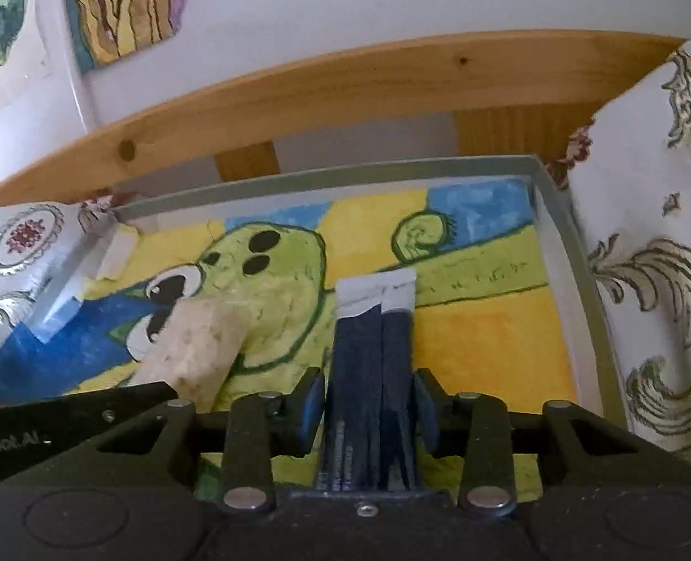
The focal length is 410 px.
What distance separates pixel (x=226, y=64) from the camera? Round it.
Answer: Estimated at 0.33 metres.
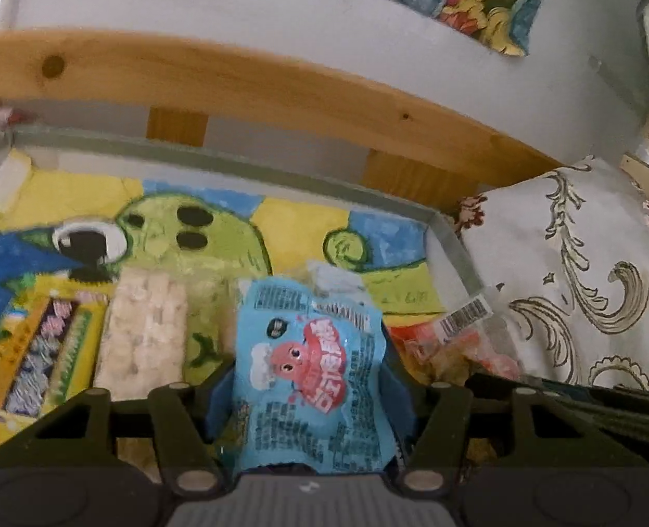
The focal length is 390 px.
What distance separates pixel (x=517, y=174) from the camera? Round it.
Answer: Estimated at 0.36 metres.
